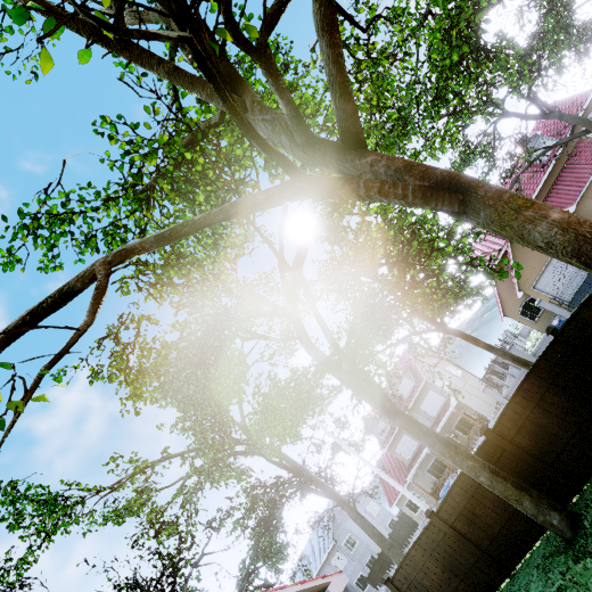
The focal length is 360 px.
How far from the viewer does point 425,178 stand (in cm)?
407

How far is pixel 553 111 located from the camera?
65.0ft

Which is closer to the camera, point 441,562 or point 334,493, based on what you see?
point 441,562

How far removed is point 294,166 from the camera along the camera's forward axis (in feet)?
13.7

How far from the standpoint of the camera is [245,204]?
4393mm

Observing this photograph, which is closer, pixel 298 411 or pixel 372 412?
pixel 298 411

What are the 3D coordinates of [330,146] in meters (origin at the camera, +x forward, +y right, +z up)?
(4.66, 0.44, 1.88)

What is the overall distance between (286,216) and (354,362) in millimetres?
5892

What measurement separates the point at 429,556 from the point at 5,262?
13.9 m

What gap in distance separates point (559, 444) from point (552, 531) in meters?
2.07

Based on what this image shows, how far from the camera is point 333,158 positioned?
4.65 meters

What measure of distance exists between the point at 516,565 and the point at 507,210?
11.3m

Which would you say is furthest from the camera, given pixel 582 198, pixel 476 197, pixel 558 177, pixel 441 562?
pixel 558 177

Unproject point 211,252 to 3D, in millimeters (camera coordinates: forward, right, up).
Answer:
(7527, -1731, 890)

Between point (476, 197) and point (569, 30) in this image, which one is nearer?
point (476, 197)

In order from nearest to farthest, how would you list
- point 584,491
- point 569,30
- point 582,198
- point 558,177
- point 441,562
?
point 584,491
point 441,562
point 569,30
point 582,198
point 558,177

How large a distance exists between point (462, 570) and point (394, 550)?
723 inches

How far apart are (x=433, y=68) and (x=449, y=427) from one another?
1090 inches

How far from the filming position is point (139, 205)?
23.8ft

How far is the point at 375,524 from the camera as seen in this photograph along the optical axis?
4323 cm

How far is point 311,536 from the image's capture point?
46092 millimetres

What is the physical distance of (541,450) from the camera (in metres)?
9.41

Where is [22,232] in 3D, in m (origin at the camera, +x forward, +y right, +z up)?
(6.24, -4.58, 1.05)
